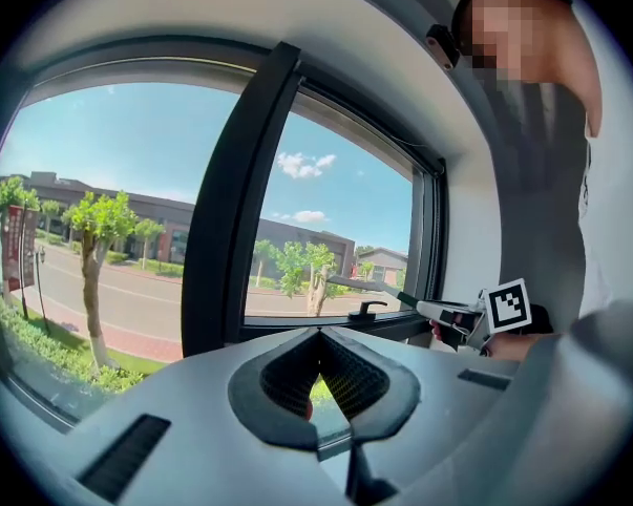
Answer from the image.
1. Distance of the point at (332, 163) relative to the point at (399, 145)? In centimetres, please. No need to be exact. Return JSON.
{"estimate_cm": 34}
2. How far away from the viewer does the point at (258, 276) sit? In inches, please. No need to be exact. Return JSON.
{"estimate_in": 16}
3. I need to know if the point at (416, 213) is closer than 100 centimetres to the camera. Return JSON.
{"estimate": true}
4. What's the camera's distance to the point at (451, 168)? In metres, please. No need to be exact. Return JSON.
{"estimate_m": 0.65}
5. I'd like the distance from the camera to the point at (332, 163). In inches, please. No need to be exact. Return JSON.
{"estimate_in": 19}
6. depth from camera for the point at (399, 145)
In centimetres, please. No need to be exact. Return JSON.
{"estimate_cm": 54}
